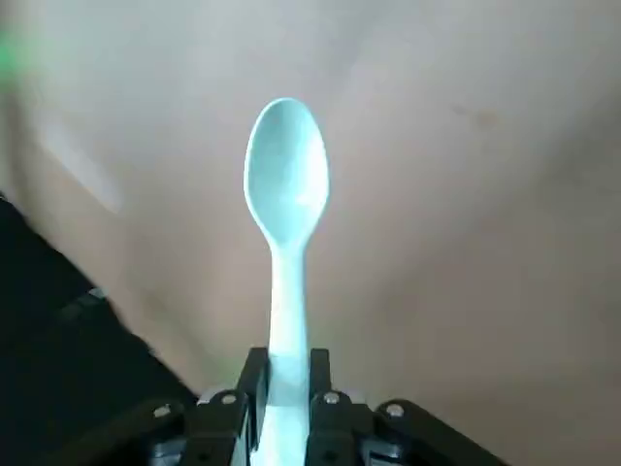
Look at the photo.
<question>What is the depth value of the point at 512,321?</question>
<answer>0.286 meters</answer>
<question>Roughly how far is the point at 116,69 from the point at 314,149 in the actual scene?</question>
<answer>0.352 meters</answer>
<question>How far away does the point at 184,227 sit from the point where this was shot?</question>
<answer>0.480 meters</answer>
